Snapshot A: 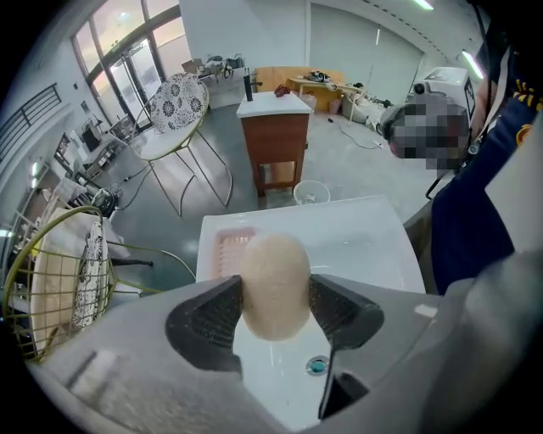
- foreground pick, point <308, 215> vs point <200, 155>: point <308, 215>
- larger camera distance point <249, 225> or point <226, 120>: point <226, 120>
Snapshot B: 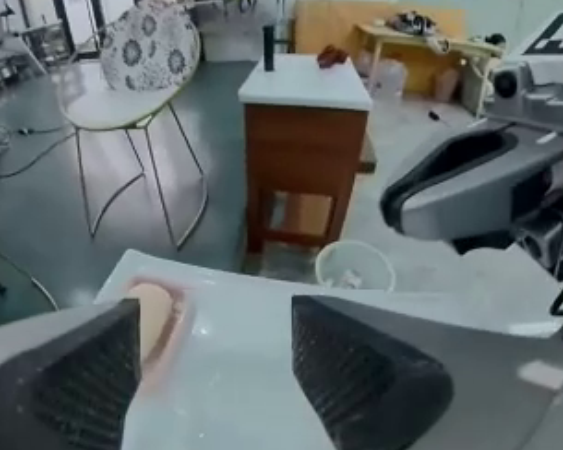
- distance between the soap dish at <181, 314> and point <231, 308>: 0.054 metres
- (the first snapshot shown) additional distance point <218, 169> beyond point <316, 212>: 0.804 metres
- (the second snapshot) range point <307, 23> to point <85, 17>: 3.327 metres
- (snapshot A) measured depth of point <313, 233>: 0.216 metres
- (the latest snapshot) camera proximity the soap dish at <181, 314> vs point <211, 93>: the soap dish at <181, 314>
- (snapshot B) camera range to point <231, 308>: 0.307 metres
